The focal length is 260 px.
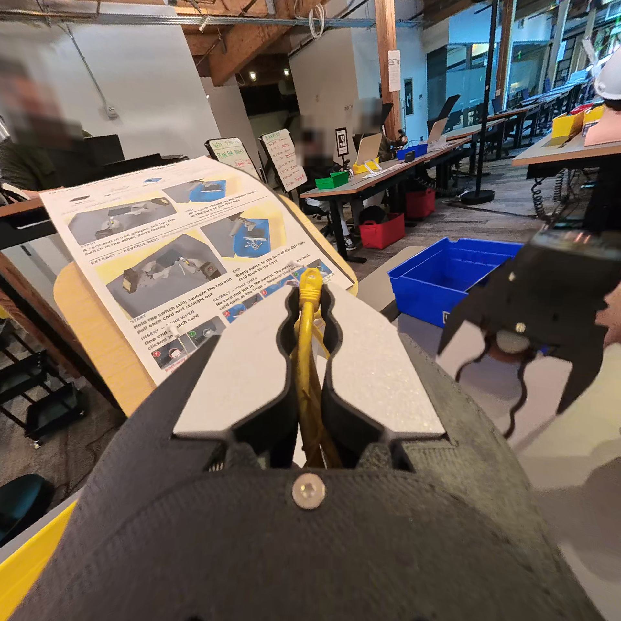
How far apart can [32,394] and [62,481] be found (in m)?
1.221

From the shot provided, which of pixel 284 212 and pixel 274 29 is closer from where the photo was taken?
pixel 284 212

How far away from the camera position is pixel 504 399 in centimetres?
36.8

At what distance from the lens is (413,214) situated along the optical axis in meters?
3.376

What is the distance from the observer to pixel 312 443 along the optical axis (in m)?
0.100

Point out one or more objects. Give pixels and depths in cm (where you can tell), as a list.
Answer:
- wooden board (97, 329): 28.1 cm
- instruction sheet (174, 248): 34.2 cm
- grey counter (420, 331): 52.8 cm
- yellow ethernet cord (306, 336)
- blue bin (443, 278)
- floor (376, 260)

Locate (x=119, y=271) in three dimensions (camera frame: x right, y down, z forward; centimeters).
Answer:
(-22.7, -4.7, 31.0)

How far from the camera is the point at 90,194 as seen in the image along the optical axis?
0.400m

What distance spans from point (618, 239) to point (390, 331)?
2.885 m

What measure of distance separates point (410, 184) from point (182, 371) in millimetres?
3811

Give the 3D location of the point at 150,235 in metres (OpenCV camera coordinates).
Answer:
(-0.210, -0.098, 0.342)

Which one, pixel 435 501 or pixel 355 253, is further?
pixel 355 253

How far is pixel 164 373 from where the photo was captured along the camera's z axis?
28.0 cm

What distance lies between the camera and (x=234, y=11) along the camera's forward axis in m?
3.951

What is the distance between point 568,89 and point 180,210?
7301 millimetres

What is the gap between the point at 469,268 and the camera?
1.994 ft

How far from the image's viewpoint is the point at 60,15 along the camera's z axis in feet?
8.626

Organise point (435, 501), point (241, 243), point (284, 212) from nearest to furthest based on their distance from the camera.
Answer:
point (435, 501), point (241, 243), point (284, 212)
